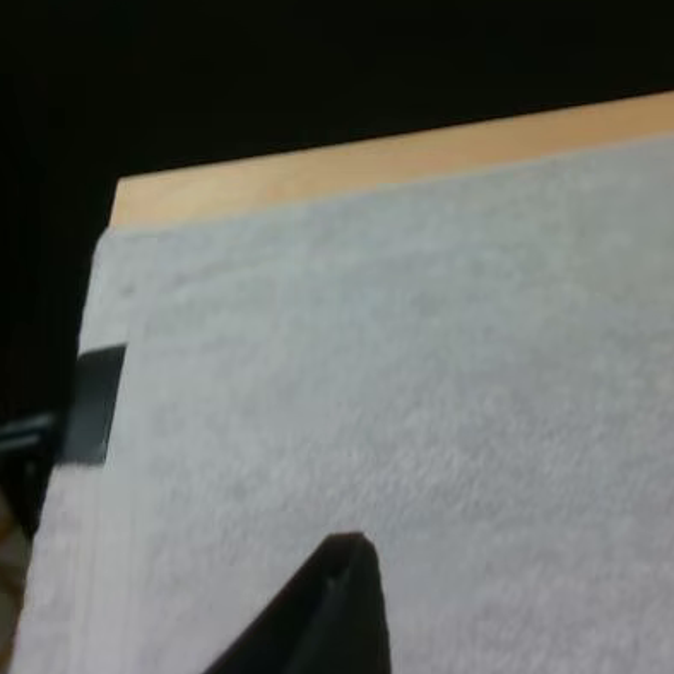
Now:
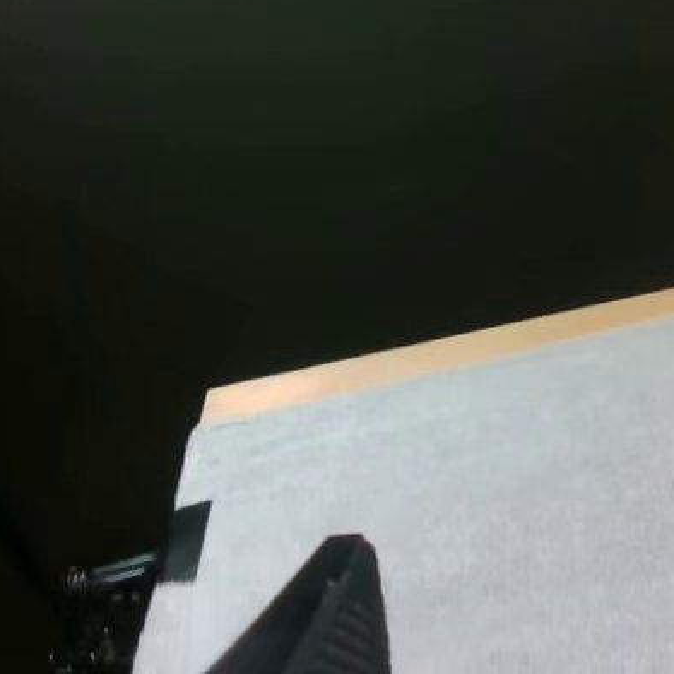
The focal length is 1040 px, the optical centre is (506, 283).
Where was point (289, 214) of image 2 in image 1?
out of view
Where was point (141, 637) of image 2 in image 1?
[35, 538]
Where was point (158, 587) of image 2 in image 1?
[57, 469]
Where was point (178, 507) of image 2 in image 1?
[82, 351]
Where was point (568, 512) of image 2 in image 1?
[585, 405]
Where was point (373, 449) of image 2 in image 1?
[333, 290]
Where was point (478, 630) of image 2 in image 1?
[470, 568]
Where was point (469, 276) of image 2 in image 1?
[445, 22]
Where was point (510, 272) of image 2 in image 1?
[495, 21]
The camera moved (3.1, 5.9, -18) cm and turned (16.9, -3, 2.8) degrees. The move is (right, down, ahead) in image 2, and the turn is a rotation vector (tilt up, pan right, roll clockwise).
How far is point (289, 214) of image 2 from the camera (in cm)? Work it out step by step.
In image 1: out of view, so can't triangulate
Depth: about 111.0 cm
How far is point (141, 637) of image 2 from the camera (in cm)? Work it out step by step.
In image 1: (35, 538)
Lens distortion: small
Corrected for the turn = (35, 538) rotated by (-16.9, 3, -2.8) degrees = (65, 914)
Disparity in y = 914 - 637 = 277 px
Pixels from centre = 914 - 283 = 631 px
Depth = (focal length * move down - pixels from centre * move ahead) / disparity = (1040 * 5.9 - 631 * (-18)) / 277 = (6136 - (-11358)) / 277 = 17494 / 277 = 63.2 cm
